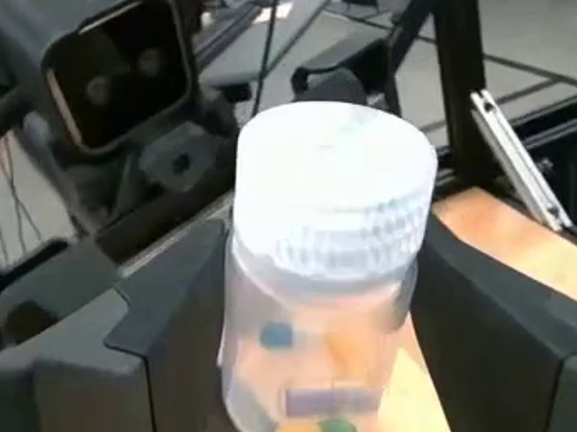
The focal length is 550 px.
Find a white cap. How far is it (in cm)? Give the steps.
Position in the image: (336, 161)
Endpoints: (237, 181), (431, 207)
Size in the image = sqrt((431 - 237)**2 + (207 - 181)**2) = 196 px
Real size ~ 3.1 cm
Depth = focal length * real size / size in the image = 550 * 3.1 / 196 = 8.7 cm
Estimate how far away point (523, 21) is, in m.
3.533
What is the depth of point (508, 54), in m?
3.100
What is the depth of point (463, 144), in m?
0.571
